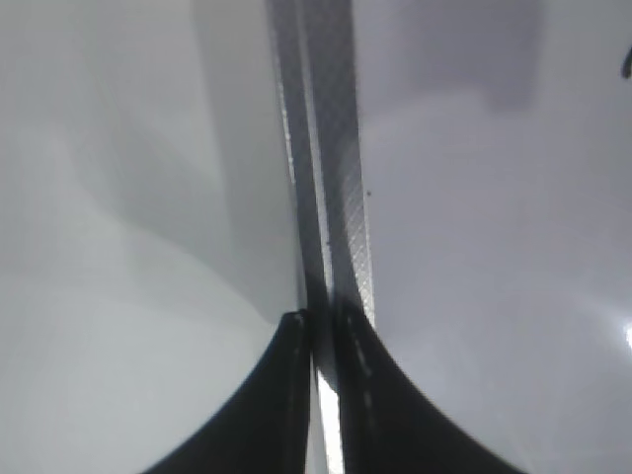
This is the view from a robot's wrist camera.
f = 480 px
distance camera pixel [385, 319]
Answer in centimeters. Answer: Pixel [385, 319] sits about 13.8 centimeters away.
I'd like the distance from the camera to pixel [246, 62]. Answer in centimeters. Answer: Estimated at 11.6 centimeters.
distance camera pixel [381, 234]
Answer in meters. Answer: The depth is 0.131 meters.
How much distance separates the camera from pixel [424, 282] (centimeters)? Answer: It's about 13.7 centimeters away.
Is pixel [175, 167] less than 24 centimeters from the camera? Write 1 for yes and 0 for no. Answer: 1
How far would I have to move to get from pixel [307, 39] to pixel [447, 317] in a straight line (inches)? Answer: About 3.3 inches apart.
